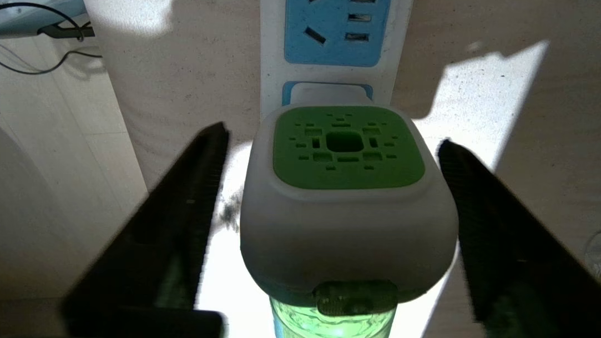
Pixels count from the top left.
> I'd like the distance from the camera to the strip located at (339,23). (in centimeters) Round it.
That's 13 cm.
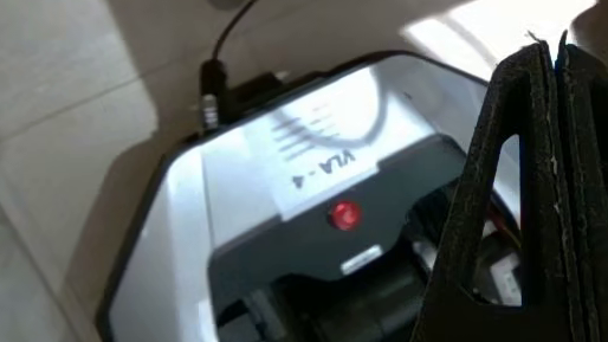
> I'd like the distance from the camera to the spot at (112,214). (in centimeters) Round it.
That's 97 cm.
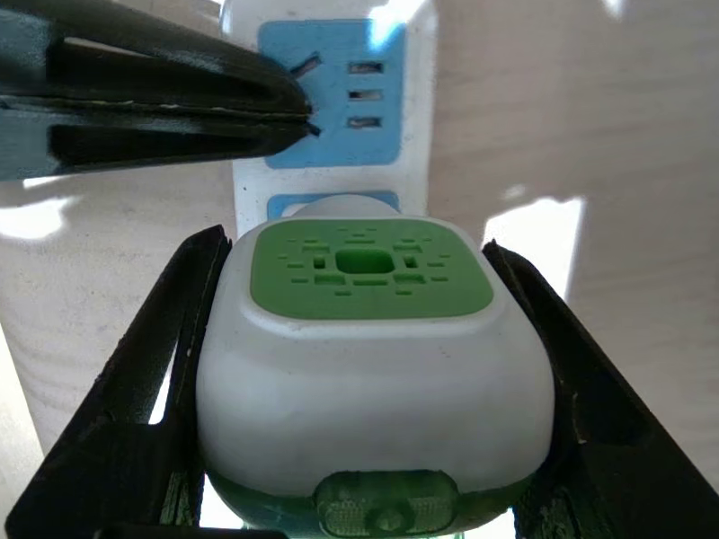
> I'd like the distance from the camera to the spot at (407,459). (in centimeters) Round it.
That's 7 cm.
